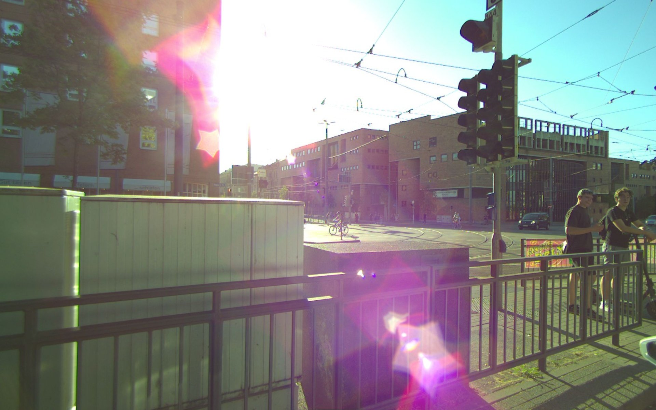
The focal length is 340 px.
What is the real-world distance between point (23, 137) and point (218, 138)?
12095 mm

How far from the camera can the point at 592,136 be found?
75.5 meters

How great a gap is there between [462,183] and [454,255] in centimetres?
5557

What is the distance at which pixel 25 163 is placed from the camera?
18249 millimetres

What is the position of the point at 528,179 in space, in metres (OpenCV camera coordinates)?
(38.24, -5.27, 64.93)

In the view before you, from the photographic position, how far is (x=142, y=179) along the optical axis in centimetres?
2492

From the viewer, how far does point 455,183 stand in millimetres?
64436

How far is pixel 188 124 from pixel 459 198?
5352 cm

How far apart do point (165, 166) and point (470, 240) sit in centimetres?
1895

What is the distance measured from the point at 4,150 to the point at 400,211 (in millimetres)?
64446

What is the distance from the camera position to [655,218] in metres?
50.9

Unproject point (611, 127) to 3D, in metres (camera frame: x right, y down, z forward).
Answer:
(13.11, -3.59, 15.72)

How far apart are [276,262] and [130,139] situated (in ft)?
68.1

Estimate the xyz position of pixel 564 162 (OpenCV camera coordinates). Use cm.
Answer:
(4658, -871, 6699)

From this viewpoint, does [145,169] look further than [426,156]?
No

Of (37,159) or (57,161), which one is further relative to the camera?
(57,161)

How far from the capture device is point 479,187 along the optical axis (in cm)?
6742

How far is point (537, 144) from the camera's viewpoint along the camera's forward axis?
68.7m

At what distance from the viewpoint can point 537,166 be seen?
213ft

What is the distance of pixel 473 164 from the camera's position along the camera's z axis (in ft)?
17.4

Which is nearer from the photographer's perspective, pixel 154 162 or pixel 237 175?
pixel 154 162

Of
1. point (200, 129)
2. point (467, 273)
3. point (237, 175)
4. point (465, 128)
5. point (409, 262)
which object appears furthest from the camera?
point (237, 175)

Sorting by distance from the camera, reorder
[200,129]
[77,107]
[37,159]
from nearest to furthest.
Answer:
1. [77,107]
2. [37,159]
3. [200,129]
